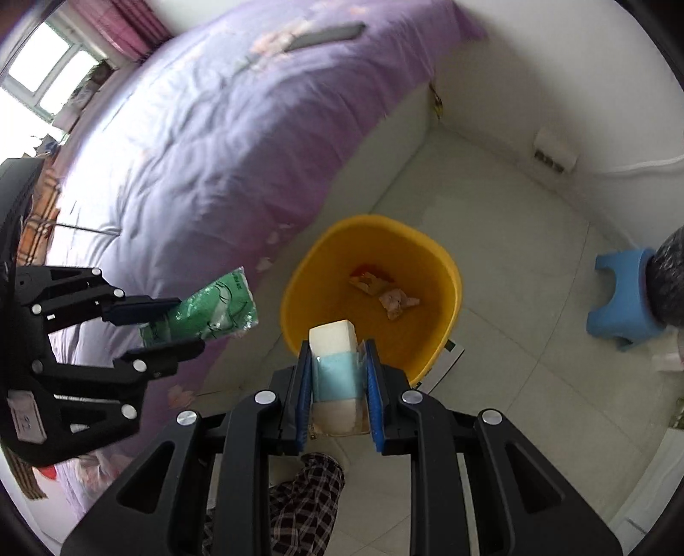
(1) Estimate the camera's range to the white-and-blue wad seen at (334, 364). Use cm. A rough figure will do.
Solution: about 10 centimeters
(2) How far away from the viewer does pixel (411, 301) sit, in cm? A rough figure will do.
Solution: about 51 centimeters
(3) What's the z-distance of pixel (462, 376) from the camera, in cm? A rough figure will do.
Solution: about 60 centimeters
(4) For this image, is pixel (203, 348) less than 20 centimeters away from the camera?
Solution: yes
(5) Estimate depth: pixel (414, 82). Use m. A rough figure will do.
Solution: about 0.39 meters
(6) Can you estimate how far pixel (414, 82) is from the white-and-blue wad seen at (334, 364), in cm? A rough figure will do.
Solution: about 53 centimeters
